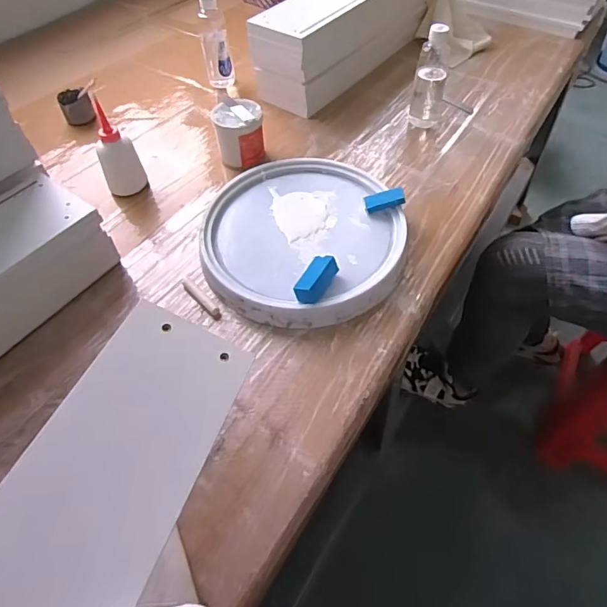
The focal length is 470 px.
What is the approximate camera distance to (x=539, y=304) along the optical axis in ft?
2.549

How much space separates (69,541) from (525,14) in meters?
1.380

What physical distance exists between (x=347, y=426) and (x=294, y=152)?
0.491 metres

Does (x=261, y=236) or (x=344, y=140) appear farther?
(x=344, y=140)

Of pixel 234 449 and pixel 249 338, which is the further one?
pixel 249 338

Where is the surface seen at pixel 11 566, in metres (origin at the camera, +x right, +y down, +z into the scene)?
(-0.209, 0.179, 0.390)

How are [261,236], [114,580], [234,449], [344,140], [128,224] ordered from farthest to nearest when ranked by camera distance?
1. [344,140]
2. [128,224]
3. [261,236]
4. [234,449]
5. [114,580]

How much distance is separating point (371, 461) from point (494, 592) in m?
0.458

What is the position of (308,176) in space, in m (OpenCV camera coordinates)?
(0.009, -0.216, 0.748)

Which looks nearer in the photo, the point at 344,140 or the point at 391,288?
the point at 391,288

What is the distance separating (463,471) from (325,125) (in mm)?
925

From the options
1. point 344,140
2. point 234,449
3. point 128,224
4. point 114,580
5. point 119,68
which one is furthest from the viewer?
point 119,68

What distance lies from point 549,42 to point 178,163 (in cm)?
94.0

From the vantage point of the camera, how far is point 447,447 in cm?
128.2

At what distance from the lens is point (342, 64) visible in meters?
0.896

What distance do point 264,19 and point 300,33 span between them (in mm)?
101

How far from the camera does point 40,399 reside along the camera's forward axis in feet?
1.903

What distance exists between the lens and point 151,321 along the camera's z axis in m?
0.472

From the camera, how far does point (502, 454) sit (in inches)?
50.17

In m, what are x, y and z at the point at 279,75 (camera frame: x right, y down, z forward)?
(-0.046, -0.443, 0.835)

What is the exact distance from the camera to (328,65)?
84.9 centimetres

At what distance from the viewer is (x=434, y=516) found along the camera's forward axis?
1.248m

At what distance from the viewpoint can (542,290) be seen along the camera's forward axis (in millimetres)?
759
